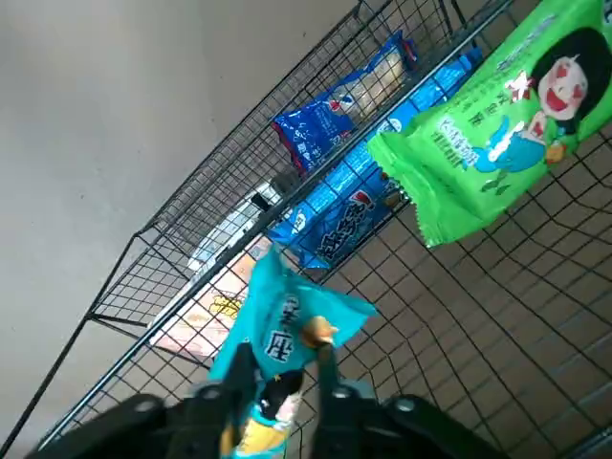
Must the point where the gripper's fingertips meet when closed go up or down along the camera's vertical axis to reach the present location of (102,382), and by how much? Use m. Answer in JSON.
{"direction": "down", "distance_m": 0.021}

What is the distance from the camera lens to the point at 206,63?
483 mm

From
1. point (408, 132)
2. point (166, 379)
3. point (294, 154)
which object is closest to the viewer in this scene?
point (408, 132)

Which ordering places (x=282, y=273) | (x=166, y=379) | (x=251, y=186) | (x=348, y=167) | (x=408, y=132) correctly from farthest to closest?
(x=166, y=379)
(x=251, y=186)
(x=348, y=167)
(x=282, y=273)
(x=408, y=132)

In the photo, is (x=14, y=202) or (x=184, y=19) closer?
(x=184, y=19)

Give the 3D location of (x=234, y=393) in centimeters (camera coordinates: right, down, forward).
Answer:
(-2.3, 5.0, 11.4)

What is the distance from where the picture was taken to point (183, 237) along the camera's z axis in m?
0.538

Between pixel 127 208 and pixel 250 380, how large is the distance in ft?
1.563

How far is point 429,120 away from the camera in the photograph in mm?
127

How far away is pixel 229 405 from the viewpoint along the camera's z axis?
0.354 feet

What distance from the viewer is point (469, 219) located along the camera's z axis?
5.81 inches

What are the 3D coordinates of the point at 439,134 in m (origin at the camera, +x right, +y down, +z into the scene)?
(0.045, -0.033, 0.127)

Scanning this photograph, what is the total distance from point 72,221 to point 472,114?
0.581m

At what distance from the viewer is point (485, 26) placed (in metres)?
0.127

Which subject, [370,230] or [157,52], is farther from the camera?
[157,52]

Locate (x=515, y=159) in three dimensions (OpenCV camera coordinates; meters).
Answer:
(0.074, -0.025, 0.130)

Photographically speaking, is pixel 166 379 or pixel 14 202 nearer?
pixel 14 202

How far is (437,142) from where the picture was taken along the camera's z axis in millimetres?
128

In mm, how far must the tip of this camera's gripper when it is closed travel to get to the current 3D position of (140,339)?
77

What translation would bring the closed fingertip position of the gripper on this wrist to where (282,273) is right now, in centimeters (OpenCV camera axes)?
(-0.2, -3.6, 0.4)

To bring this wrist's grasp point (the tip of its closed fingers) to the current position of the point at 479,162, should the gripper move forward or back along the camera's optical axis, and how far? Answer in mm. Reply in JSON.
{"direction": "back", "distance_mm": 26}

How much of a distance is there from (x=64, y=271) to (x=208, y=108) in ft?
1.102

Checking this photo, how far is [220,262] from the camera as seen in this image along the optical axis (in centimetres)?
15.8

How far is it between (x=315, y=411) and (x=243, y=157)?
1.154 feet

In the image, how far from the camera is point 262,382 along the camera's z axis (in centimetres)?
14.5

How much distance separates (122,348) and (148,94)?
0.398 metres

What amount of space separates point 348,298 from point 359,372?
0.451 m
